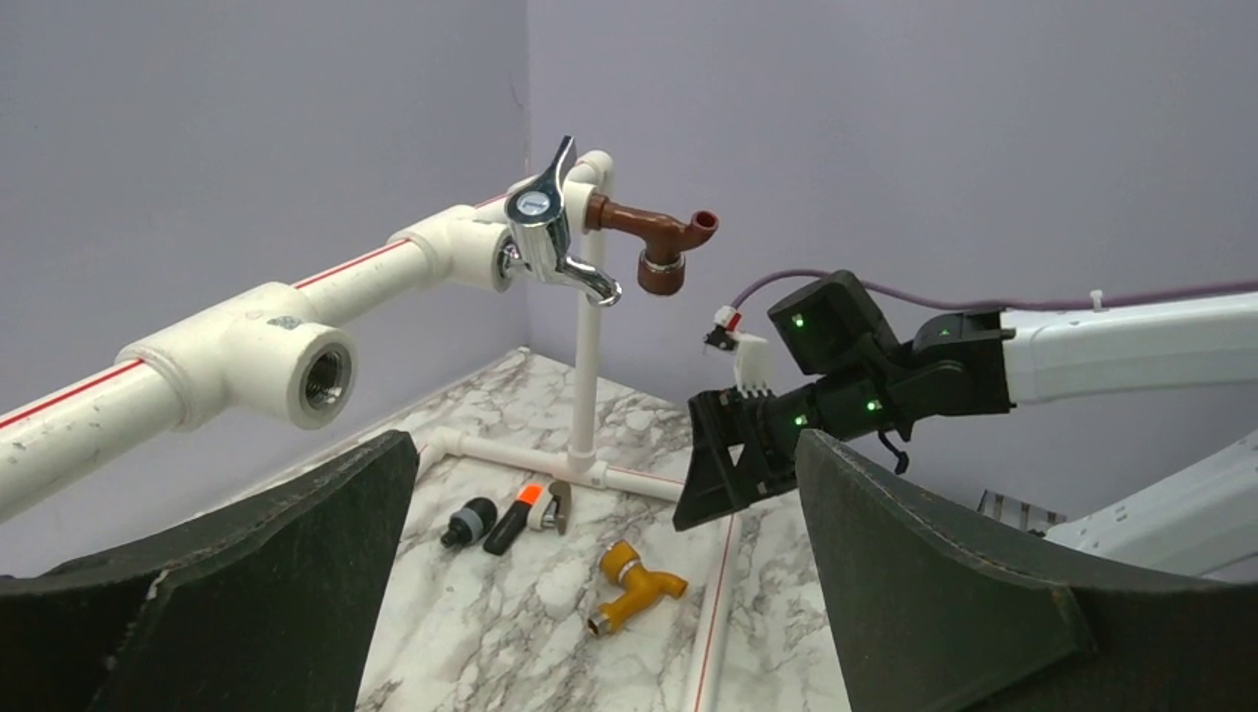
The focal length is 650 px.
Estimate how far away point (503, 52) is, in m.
0.878
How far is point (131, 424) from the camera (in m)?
0.188
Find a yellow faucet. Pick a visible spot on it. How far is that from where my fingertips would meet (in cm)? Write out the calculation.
Where the fingertips would meet: at (603, 446), depth ≈ 14.9 cm
Yellow faucet: at (644, 585), depth ≈ 61.7 cm
Forward = object depth − fingertip depth = 61.7 − 14.9 = 46.8 cm
Right of the fingertips ≈ 1.7 cm
Down from the fingertips ≈ 19.3 cm
Distance = √(forward² + right² + down²) = √(46.8² + 1.7² + 19.3²) = 50.7 cm
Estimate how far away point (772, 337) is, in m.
0.882
